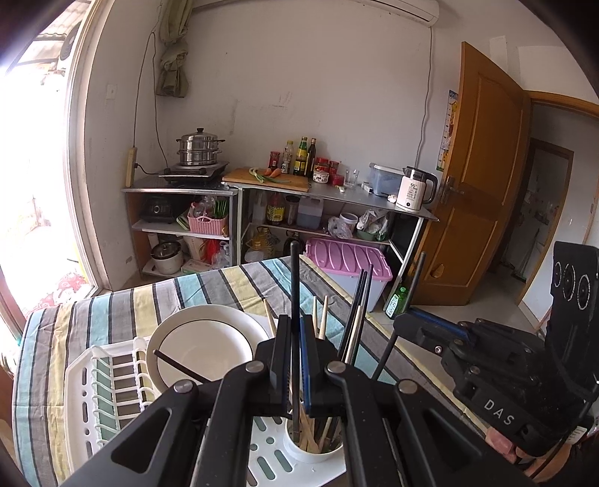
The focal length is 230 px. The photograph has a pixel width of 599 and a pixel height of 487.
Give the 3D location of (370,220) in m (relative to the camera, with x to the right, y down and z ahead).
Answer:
(0.501, -0.282, 1.491)

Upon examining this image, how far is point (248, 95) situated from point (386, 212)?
1217mm

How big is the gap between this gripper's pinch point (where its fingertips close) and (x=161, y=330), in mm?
216

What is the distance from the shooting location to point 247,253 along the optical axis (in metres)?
1.468

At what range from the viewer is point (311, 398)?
69 millimetres

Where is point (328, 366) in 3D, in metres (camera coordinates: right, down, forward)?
(0.012, 0.039, 0.080)

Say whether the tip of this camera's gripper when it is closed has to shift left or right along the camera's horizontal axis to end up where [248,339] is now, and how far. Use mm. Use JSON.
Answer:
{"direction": "left", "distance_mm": 59}

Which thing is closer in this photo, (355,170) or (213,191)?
(213,191)

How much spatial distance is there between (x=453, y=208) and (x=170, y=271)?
1.899 metres

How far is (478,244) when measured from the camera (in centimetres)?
133.6

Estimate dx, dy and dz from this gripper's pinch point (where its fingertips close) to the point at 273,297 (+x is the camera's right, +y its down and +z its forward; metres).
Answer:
(-0.046, 0.036, 0.327)

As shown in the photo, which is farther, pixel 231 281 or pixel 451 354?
pixel 231 281

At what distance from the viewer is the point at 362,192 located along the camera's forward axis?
1317 mm

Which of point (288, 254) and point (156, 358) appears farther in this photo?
point (288, 254)

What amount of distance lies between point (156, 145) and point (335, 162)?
1.244 metres

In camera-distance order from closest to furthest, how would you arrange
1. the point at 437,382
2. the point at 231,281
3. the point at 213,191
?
1. the point at 437,382
2. the point at 231,281
3. the point at 213,191

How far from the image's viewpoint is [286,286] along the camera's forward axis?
1.625 ft

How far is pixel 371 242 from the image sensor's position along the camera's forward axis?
1.529 meters

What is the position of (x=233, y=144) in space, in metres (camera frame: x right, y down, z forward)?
(-0.428, -0.801, 1.370)

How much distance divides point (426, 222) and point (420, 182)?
326 mm

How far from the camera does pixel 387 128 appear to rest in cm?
128.6

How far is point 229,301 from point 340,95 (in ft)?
4.768

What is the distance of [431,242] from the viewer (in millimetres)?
1316

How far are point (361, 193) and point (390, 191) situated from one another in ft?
0.613

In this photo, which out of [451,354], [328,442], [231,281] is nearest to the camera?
[451,354]

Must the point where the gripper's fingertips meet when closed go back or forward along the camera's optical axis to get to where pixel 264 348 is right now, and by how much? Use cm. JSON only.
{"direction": "back", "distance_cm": 3.5}

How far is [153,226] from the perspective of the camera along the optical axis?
1229 mm
